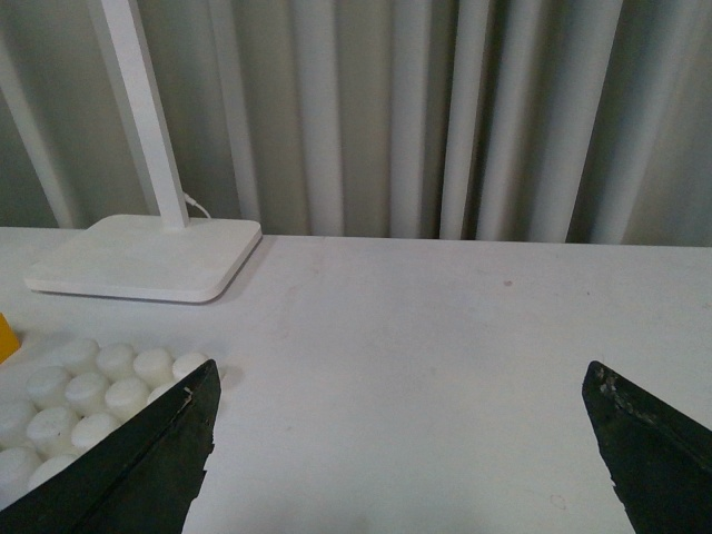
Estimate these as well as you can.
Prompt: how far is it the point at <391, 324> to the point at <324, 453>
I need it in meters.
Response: About 0.141 meters

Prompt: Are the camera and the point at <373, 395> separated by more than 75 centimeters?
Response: No

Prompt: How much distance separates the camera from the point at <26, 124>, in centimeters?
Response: About 54.0 centimeters

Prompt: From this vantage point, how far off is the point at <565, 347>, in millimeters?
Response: About 361 millimeters

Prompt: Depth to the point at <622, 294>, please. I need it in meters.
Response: About 0.424 meters

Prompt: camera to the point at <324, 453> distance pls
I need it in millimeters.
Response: About 279 millimeters

